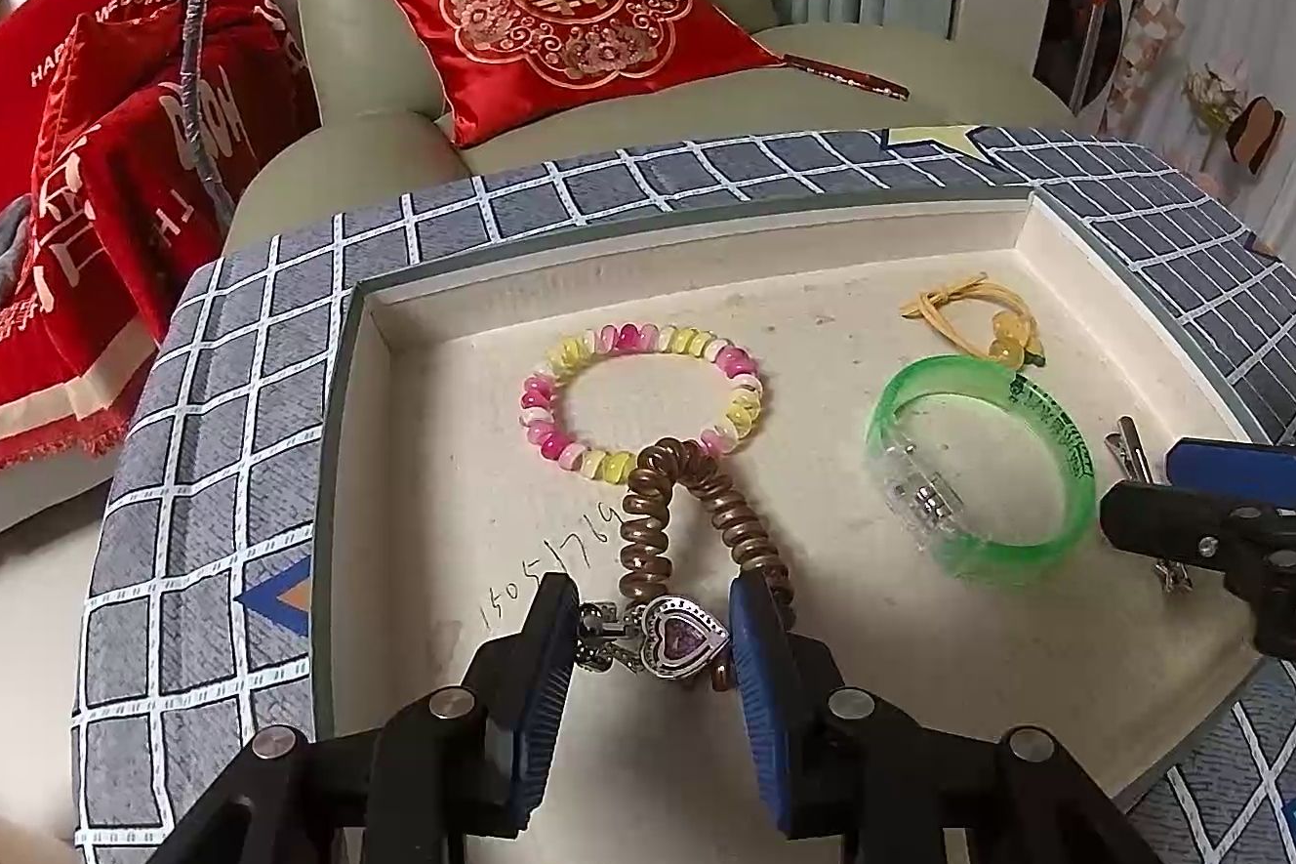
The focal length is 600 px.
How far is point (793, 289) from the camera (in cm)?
22.0
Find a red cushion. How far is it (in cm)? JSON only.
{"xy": [544, 17], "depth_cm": 56.9}
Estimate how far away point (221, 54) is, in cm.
65.9
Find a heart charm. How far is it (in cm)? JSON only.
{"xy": [685, 637], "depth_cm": 13.0}
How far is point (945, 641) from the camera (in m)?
0.13
